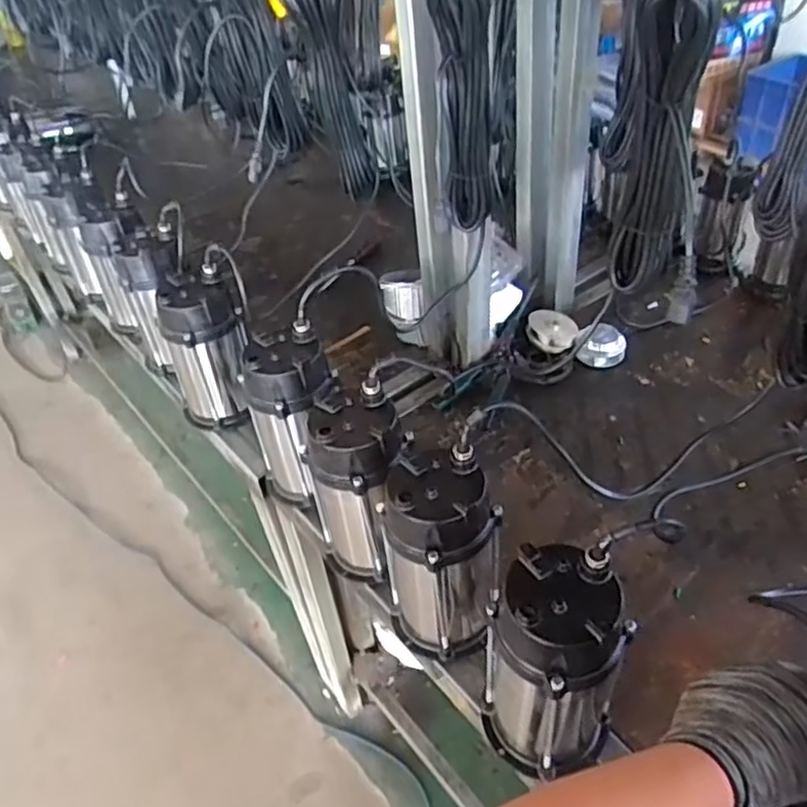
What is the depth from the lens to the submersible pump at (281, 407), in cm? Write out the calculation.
Opposite edges: (291, 331), (291, 502)
True size across the line of sight ≈ 25.5 cm
Size in pixels = 502 - 331 = 171 px
Focal length ≈ 690 px
Depth = focal length · true size / size in pixels = 690 · 25.5 / 171 = 102.9 cm
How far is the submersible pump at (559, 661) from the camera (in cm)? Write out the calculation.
Opposite edges: (599, 546), (540, 780)
True size across the line of sight ≈ 25.0 cm
Size in pixels = √((599 - 540)² + (780 - 546)²) = 241 px
Depth = focal length · true size / size in pixels = 690 · 25.0 / 241 = 71.6 cm
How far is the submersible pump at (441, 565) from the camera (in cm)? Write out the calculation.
Opposite edges: (443, 447), (435, 657)
True size across the line of sight ≈ 25.5 cm
Size in pixels = √((443 - 435)² + (657 - 447)²) = 210 px
Depth = focal length · true size / size in pixels = 690 · 25.5 / 210 = 83.8 cm
